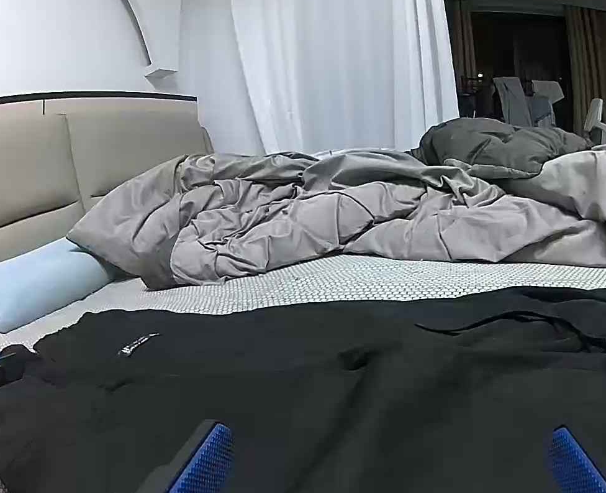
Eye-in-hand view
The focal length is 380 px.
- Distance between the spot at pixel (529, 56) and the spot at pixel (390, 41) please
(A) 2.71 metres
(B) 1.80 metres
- (A) 2.71 metres
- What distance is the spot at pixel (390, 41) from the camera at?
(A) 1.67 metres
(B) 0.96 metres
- (A) 1.67 metres
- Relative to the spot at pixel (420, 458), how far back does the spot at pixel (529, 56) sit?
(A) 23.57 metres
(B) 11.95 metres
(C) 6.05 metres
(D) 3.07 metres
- (D) 3.07 metres
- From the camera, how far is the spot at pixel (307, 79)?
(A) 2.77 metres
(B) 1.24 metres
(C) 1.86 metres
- (C) 1.86 metres
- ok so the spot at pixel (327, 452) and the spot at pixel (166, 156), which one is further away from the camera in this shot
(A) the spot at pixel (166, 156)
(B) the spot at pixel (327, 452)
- (A) the spot at pixel (166, 156)
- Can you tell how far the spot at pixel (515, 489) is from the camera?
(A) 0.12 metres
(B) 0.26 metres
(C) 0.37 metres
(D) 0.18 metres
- (A) 0.12 metres
